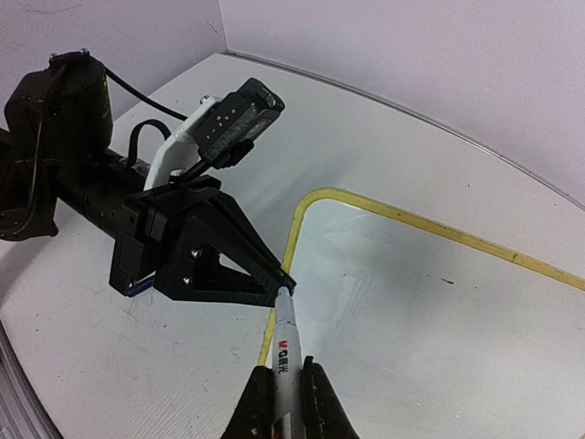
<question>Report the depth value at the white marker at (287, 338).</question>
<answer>About 4 in.</answer>
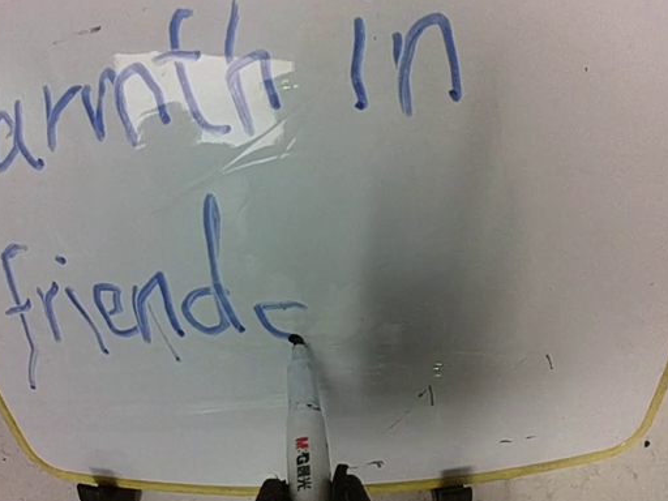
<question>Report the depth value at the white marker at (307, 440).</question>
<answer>About 4 in.</answer>
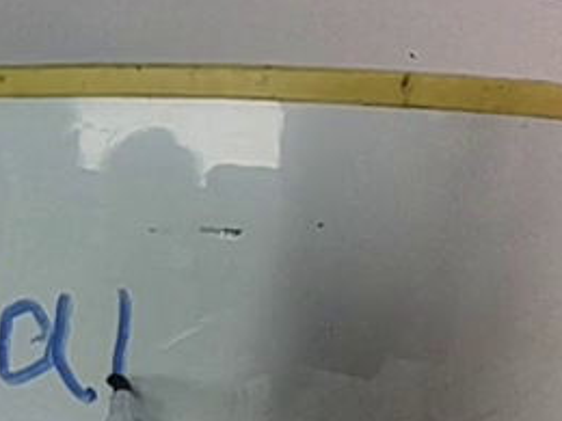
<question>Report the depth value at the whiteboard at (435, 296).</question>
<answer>About 5 in.</answer>
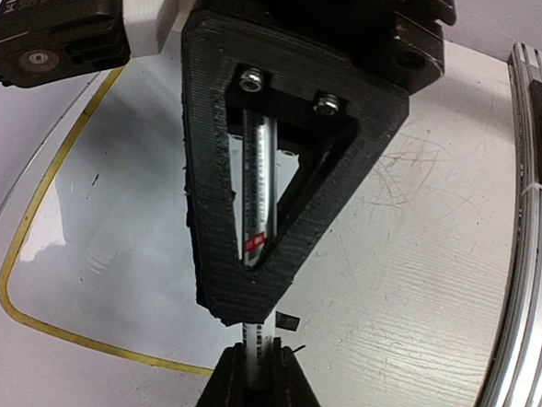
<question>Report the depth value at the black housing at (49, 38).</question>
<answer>About 3 in.</answer>
